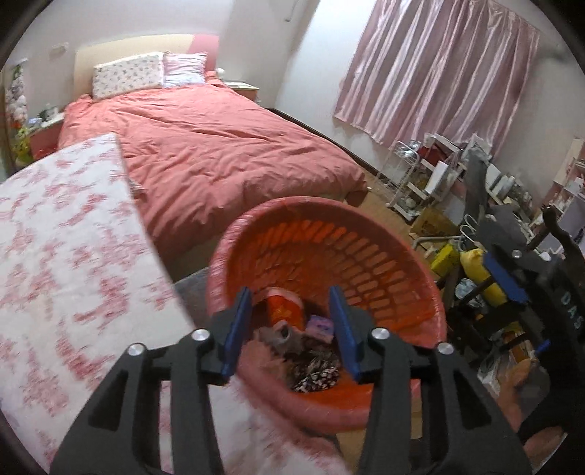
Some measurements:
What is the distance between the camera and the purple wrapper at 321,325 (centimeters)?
37.4
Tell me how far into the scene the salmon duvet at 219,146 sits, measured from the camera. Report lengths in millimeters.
816
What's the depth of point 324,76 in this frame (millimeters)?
2093
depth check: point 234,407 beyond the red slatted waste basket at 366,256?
no
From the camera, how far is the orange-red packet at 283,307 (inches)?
13.9
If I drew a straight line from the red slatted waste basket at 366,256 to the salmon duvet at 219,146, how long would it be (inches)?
29.5
